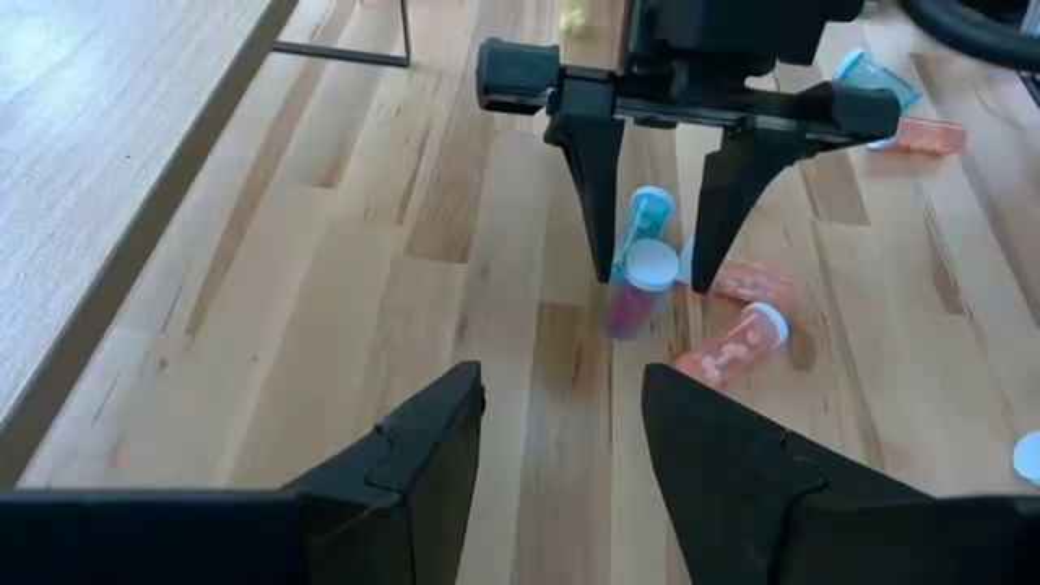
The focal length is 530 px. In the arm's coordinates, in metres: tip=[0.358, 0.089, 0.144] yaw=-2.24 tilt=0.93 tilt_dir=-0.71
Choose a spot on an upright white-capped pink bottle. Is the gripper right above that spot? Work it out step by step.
Upright white-capped pink bottle: at (636, 288)
Where the gripper would land: (525, 527)
Error right in the picture ≈ 0.052 m
Error up in the picture ≈ 0.102 m
Picture right, in the arm's axes = (cos(yaw), sin(yaw)) = (cos(-2.24), sin(-2.24)) = (-0.620, -0.784)
Picture up, in the arm's axes = (-sin(yaw), cos(yaw)) = (0.784, -0.620)
Move = error right · picture right + error up · picture up = 0.052 · (-0.620, -0.784) + 0.102 · (0.784, -0.620) = (0.048, -0.104) m
Goal = tip + move = (0.358, 0.089) + (0.048, -0.104) = (0.406, -0.015) m
Length of the move = √(0.048² + (-0.104)²) = 0.115 m
Lined up (within 0.02 m)? 0.115 ≥ 0.02, so no
